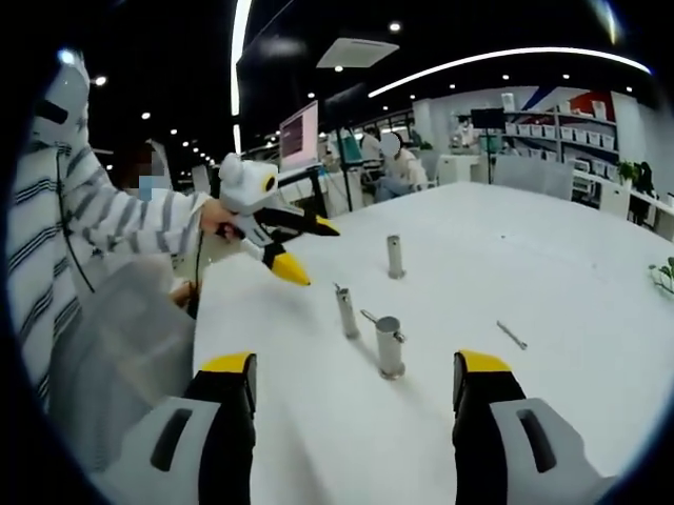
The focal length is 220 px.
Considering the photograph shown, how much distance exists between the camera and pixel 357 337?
0.243m

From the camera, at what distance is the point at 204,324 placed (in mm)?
302

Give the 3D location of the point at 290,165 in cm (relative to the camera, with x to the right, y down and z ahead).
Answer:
(-25.0, -39.1, 87.9)

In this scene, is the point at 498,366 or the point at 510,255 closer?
the point at 498,366

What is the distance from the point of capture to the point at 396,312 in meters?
0.268

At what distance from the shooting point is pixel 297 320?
0.944 feet

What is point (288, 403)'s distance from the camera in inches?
6.81

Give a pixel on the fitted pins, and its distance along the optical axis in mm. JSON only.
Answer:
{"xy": [389, 345], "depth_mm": 167}

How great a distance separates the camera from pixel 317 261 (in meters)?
0.446

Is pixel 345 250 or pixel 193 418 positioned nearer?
pixel 193 418

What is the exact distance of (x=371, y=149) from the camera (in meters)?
3.866

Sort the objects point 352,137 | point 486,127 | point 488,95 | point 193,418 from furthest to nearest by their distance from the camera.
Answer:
point 488,95 > point 486,127 > point 352,137 > point 193,418

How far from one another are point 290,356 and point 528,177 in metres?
1.116

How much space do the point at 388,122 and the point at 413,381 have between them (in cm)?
635.4

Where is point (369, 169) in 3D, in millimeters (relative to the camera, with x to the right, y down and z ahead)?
(322, -1363, 3309)

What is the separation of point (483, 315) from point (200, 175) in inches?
245.36

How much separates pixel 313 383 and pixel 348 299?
0.093 meters

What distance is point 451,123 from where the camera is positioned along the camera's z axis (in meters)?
4.336
